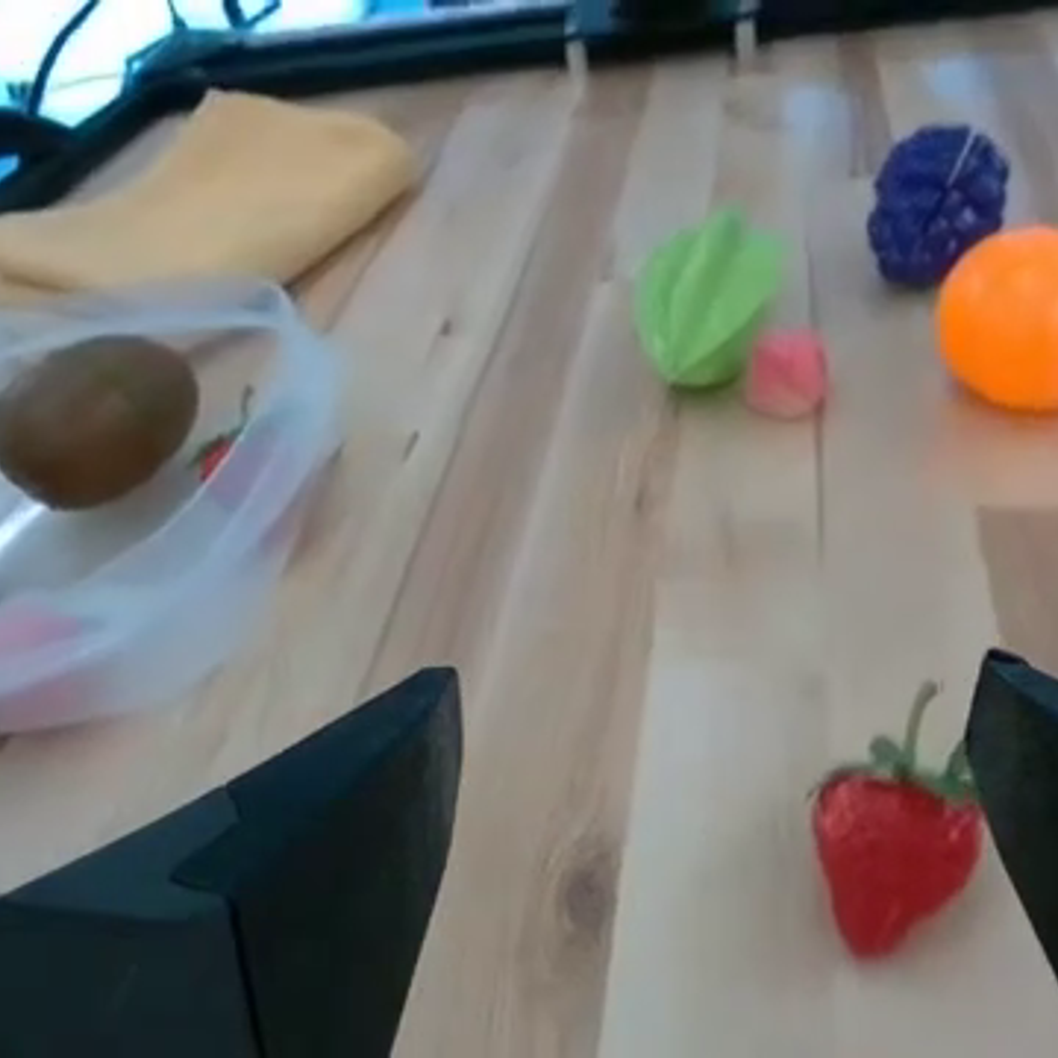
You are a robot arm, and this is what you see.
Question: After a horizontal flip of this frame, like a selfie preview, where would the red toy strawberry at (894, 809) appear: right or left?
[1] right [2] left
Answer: 2

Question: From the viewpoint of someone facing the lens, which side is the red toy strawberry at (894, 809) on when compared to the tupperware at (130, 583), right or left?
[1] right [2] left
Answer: 2

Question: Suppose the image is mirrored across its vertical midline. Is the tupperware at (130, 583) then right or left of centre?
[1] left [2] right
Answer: 2

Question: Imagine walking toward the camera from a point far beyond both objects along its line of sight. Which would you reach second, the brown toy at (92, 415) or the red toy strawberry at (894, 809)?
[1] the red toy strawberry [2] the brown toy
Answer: 1

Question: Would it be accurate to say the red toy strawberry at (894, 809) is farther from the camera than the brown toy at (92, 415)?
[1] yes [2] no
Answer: 2

